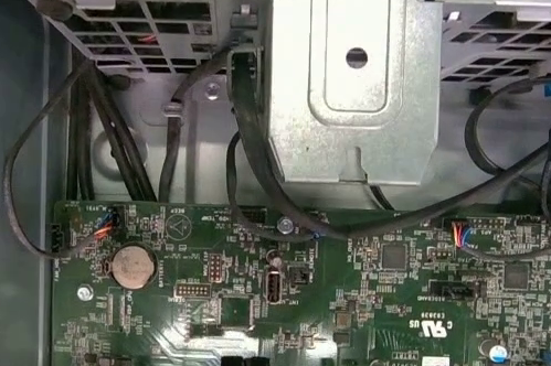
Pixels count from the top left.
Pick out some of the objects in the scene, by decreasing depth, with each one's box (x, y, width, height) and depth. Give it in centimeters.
1. black cable: [73, 79, 22, 122]; 22.1 cm
2. black cable: [91, 92, 54, 109]; 21.7 cm
3. silver screw: [204, 82, 17, 19]; 21.6 cm
4. black cable: [87, 69, 69, 133]; 21.0 cm
5. black cable: [369, 185, 25, 26]; 21.0 cm
6. silver screw: [76, 284, 18, 17]; 20.8 cm
7. silver screw: [276, 216, 19, 19]; 20.6 cm
8. black cable: [158, 49, 72, 154]; 18.0 cm
9. black cable: [232, 61, 316, 178]; 13.6 cm

